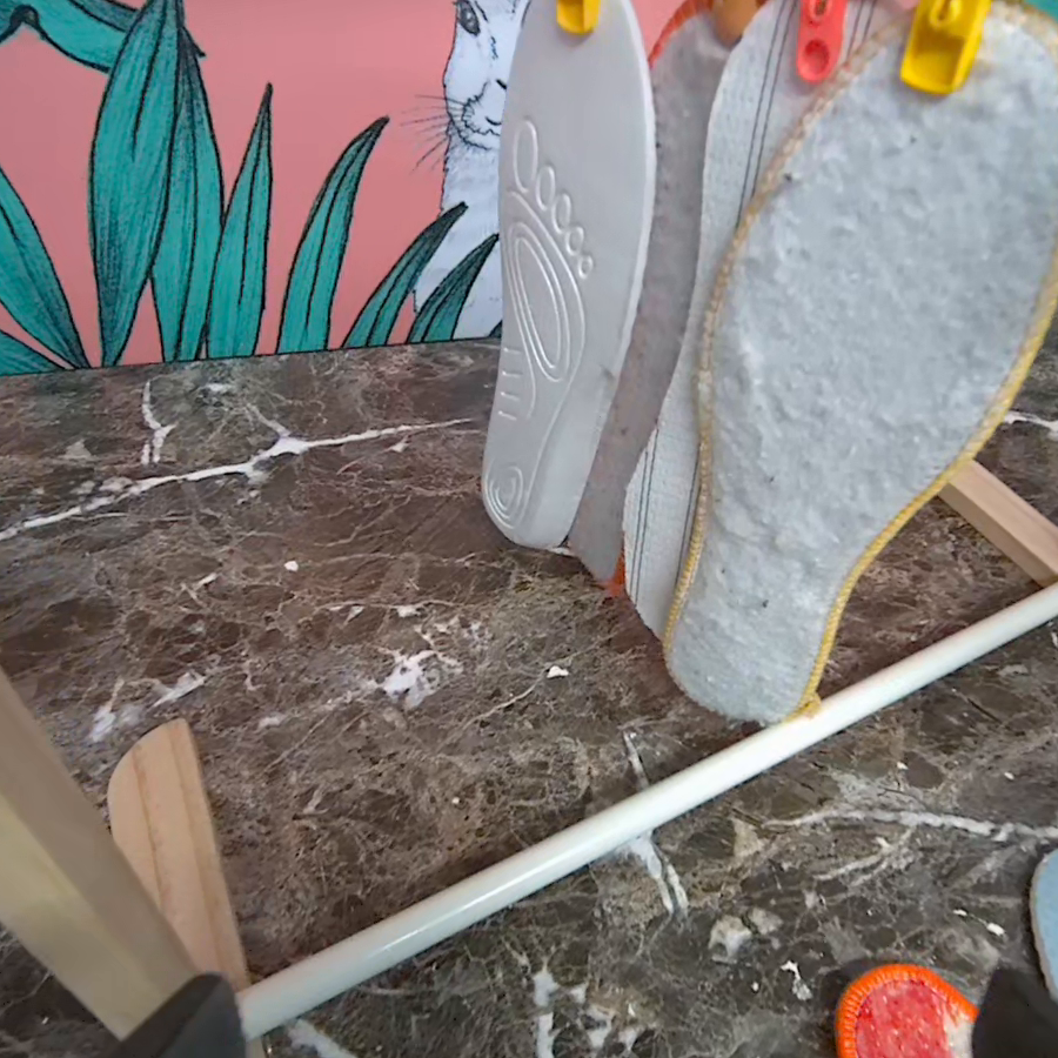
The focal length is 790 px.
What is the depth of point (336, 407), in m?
0.455
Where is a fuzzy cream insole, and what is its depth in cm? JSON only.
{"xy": [890, 279], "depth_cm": 18.6}
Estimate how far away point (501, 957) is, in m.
0.268
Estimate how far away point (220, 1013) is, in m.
0.092
